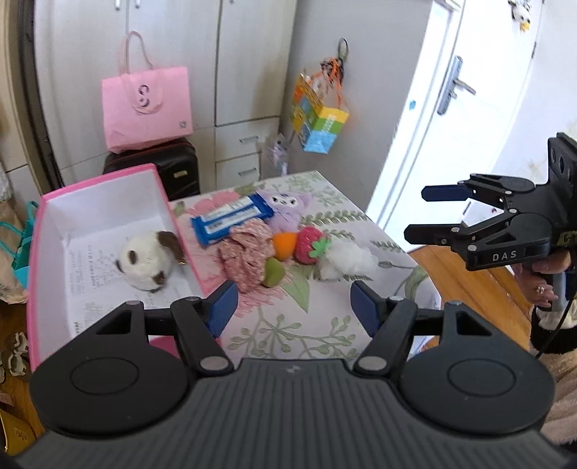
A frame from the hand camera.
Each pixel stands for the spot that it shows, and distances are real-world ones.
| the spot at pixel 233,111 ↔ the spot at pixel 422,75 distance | 0.79 m |
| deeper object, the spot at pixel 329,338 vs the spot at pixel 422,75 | The spot at pixel 422,75 |
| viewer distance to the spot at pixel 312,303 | 0.37 m |
